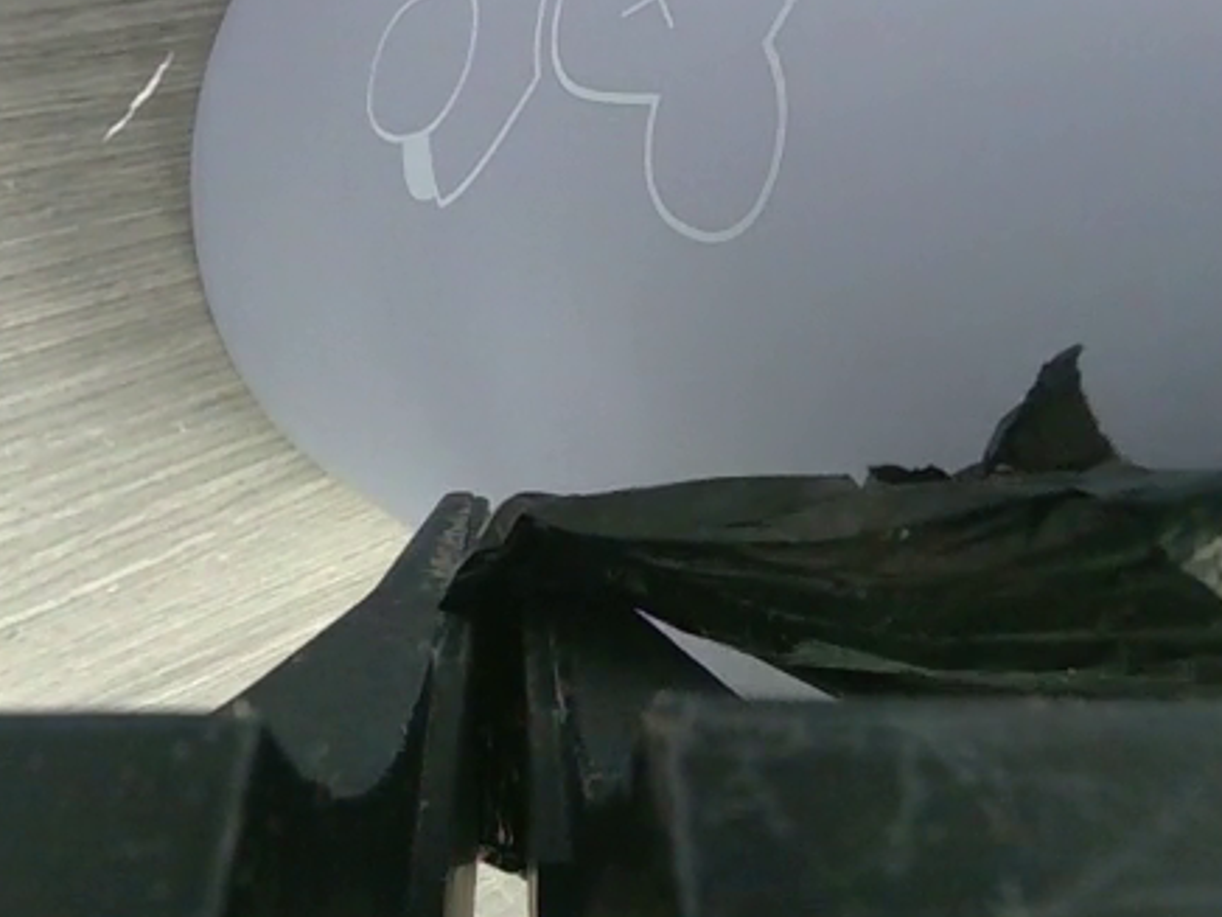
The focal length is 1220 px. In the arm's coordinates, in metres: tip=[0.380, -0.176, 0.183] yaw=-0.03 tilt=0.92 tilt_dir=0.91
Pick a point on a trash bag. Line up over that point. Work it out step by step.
Trash bag: at (1041, 598)
Going straight down, the gripper lands at: (498, 528)
Gap right in the picture ≈ 0.005 m
Gap up in the picture ≈ 0.009 m (measured in the arm's xy plane; from this camera angle, the point appears below the landing spot)
Picture right, in the arm's axes = (cos(yaw), sin(yaw)) = (cos(-0.03), sin(-0.03)) = (1.000, -0.030)
Picture up, in the arm's axes = (-sin(yaw), cos(yaw)) = (0.030, 1.000)
Move = gap right · picture right + gap up · picture up = 0.005 · (1.000, -0.030) + 0.009 · (0.030, 1.000) = (0.005, 0.009) m
New position = tip + move = (0.380, -0.176) + (0.005, 0.009) = (0.385, -0.167) m
Distance to move = √(0.005² + 0.009²) = 0.010 m
Lined up before the move (within 0.02 m)? 0.010 < 0.02, so yes
